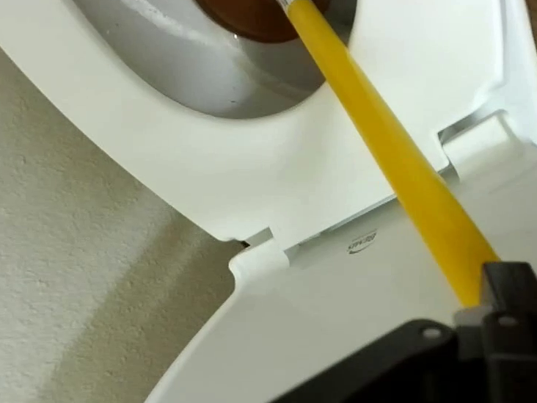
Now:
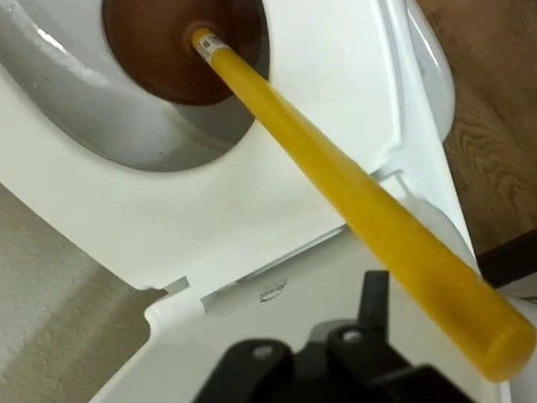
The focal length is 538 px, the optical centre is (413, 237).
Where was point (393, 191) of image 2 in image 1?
[491, 134]
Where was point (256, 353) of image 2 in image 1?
on the gripper
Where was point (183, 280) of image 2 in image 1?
[266, 231]
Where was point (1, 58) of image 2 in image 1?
[76, 3]
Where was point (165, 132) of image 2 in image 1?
[236, 79]
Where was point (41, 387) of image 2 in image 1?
[125, 335]
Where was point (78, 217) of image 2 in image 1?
[160, 168]
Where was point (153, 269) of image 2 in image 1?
[232, 219]
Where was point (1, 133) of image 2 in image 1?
[81, 83]
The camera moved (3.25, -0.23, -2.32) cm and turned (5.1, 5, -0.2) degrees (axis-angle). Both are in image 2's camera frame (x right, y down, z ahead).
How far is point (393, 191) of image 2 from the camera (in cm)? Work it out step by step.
Same point in image 1: (491, 134)
Lens distortion: small
With the camera's turn undone = (491, 134) rotated by (-5.1, -5, 0.2) degrees = (443, 184)
Disparity in x = 443 - 393 = 50 px
Pixels from centre = 443 - 413 = 30 px
Depth = (focal length * move right - pixels from centre * move ahead) / disparity = (538 * 3.25 - 30 * (-2.32)) / 50 = (1748.5 - (-69.6)) / 50 = 1818.1 / 50 = 36.4 cm
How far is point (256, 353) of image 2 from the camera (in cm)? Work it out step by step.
Same point in image 1: it moves with the camera, so can't triangulate
Depth: about 11.0 cm
